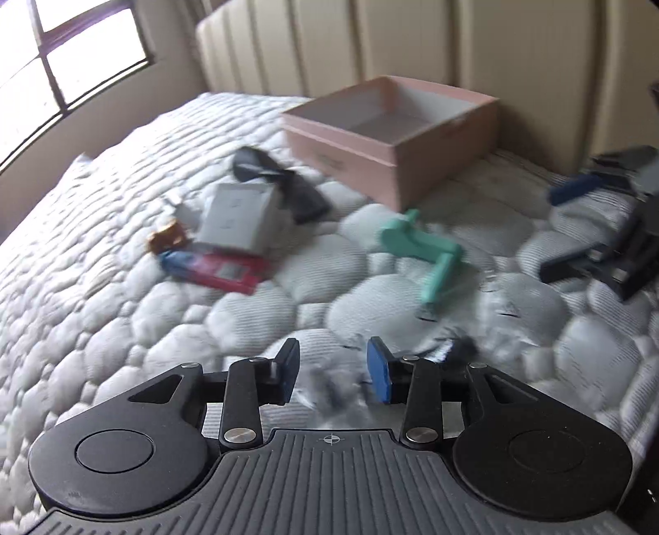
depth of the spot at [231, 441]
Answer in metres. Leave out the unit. 0.059
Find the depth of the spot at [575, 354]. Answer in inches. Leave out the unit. 5.7
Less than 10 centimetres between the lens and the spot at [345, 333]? no
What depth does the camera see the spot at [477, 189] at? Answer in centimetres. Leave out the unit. 28.8
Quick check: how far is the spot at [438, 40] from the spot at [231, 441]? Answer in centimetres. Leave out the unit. 45.6
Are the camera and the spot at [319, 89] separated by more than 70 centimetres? no
